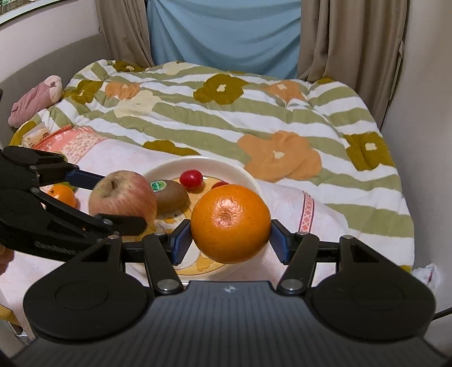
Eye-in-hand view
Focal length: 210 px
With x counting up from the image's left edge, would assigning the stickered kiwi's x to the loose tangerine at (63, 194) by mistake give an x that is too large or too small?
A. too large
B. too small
A
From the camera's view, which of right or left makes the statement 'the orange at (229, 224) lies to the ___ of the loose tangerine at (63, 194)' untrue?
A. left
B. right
A
